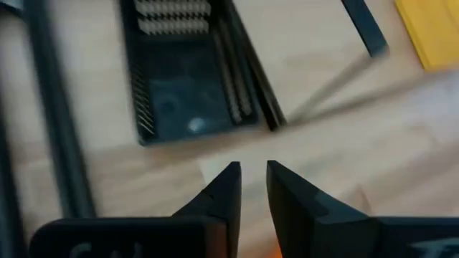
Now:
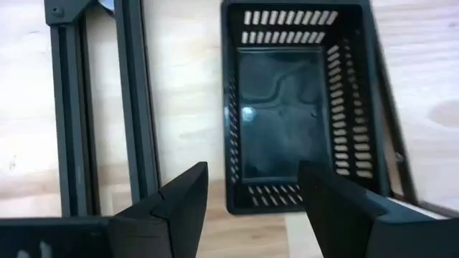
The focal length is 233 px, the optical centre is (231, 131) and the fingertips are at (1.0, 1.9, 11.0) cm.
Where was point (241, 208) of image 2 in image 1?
[150, 139]
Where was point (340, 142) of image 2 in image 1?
[231, 98]
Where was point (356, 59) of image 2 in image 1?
[229, 36]
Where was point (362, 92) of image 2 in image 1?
[238, 59]
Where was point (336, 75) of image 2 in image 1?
[221, 53]
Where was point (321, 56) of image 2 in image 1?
[210, 41]
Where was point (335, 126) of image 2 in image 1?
[227, 88]
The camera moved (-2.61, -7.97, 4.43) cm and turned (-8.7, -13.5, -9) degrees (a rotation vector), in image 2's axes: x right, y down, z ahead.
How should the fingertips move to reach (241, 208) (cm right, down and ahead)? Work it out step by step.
In image 1: (150, 139)
Lens distortion: small
Corrected for the turn = (150, 139) rotated by (8.7, 13.5, 9) degrees = (210, 96)
Parallax in y = 96 − 208 = -112 px
Pixels from centre = 96 − 131 = -35 px
Depth = (focal length × move down − pixels from centre × move ahead) / parallax = (233 × (-7.97) − (-35) × 4.43) / (-112) = (-1857.01 − (-155.05)) / (-112) = -1701.96 / (-112) = 15.2 cm
Right of the camera = (x − centre x) × depth / focal length = (241 − 231) × 15.2 / 233 = 0.7 cm
Down from the camera = (y − centre y) × depth / focal length = (208 − 131) × 15.2 / 233 = 5.0 cm
From the fingertips = (right, down, depth) − fingertips = (0.7, 5.0, 15.2) − (1.0, 1.9, 11.0) = (-0.3, 3.1, 4.2) cm
Is that point where the fingertips would close? no
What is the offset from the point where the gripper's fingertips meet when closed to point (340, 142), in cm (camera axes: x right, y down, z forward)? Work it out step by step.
In image 1: (231, 98)
Lens distortion: small
Corrected for the turn = (231, 98) rotated by (8.7, 13.5, 9) degrees = (296, 64)
Parallax in y = 64 − 142 = -78 px
Pixels from centre = 64 − 131 = -67 px
Depth = (focal length × move down − pixels from centre × move ahead) / parallax = (233 × (-7.97) − (-67) × 4.43) / (-78) = (-1857.01 − (-296.81)) / (-78) = -1560.2 / (-78) = 20.0 cm
Right of the camera = (x − centre x) × depth / focal length = (340 − 231) × 20.0 / 233 = 9.4 cm
Down from the camera = (y − centre y) × depth / focal length = (142 − 131) × 20.0 / 233 = 0.9 cm
From the fingertips = (right, down, depth) − fingertips = (9.4, 0.9, 20.0) − (1.0, 1.9, 11.0) = (8.4, -1.0, 9.0) cm
Is that point where the fingertips would close? no
